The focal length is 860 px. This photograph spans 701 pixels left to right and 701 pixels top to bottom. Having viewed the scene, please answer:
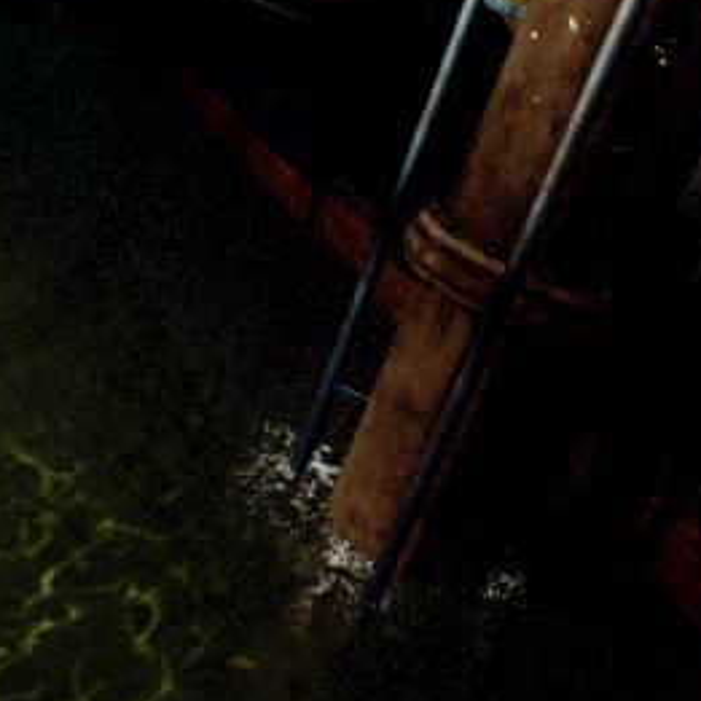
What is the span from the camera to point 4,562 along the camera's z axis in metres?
9.43

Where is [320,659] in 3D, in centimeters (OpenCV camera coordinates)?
(-14, 169, 470)

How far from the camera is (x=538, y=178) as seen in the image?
3.69 metres

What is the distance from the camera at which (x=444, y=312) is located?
4.04 metres

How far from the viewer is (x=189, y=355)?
42.2 feet

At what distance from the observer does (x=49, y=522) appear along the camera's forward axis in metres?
10.0

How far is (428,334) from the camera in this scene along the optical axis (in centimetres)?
412

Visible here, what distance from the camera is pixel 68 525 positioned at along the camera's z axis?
33.1 feet

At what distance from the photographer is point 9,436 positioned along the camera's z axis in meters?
11.3

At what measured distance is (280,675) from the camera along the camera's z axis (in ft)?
16.2
